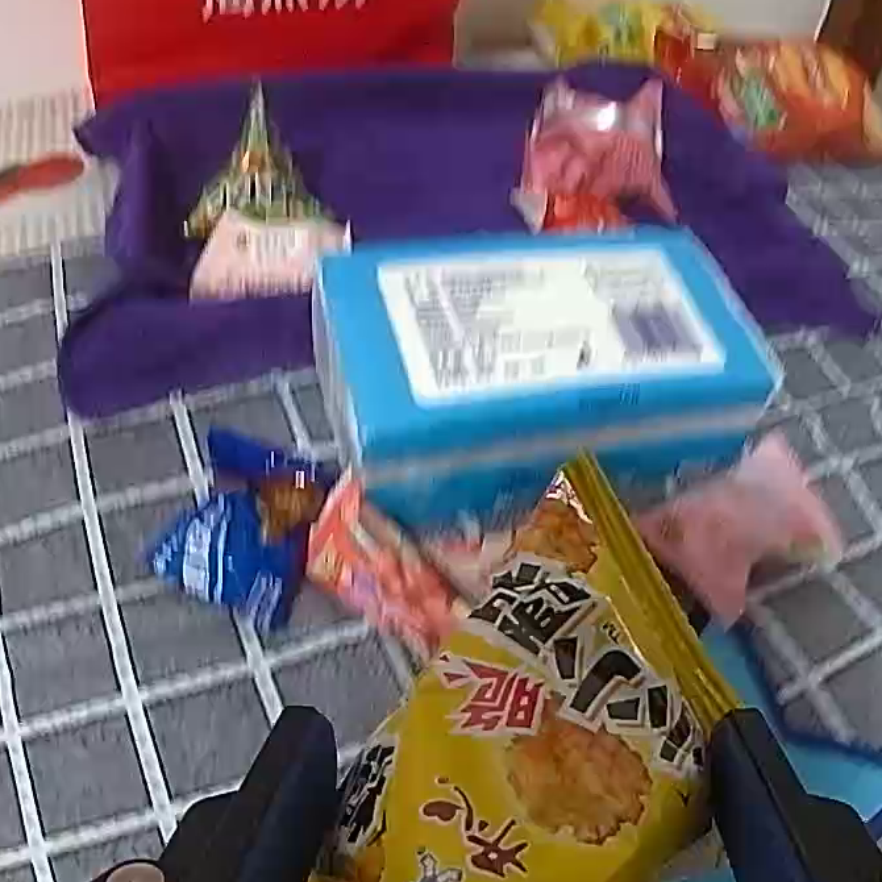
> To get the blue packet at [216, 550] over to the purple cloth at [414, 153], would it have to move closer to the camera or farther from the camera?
Farther.
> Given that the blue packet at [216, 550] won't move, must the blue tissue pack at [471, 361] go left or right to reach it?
Left.
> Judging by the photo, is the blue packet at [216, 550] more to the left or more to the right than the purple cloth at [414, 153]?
Left.
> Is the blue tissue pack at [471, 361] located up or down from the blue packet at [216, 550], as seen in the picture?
Up.
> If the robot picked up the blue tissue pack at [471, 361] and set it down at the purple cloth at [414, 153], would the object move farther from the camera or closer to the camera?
Farther.
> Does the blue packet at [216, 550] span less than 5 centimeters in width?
Yes.
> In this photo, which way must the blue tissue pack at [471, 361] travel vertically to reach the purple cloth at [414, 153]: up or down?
Up.
